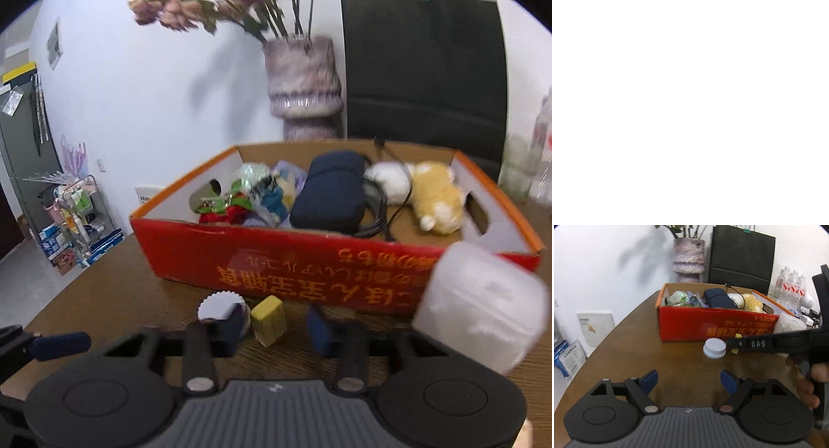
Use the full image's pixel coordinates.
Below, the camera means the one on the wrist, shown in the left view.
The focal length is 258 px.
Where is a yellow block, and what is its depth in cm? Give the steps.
Location: (269, 321)
Edges: (254, 334), (285, 307)
Size in pixels = √((285 − 254)² + (334 − 307)²) = 41 px
Physical size ≈ 2.6 cm
Distance = focal length × physical size ÷ size in pixels = 258 × 2.6 ÷ 41 = 16.4 cm
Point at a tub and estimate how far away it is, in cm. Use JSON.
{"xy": [480, 307], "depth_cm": 8.1}
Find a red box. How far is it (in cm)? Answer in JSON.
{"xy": [276, 262], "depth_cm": 16.5}
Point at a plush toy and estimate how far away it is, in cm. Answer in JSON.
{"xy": [435, 197], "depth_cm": 21.9}
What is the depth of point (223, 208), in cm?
26.4
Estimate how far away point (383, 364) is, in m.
0.129
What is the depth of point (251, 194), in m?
0.264
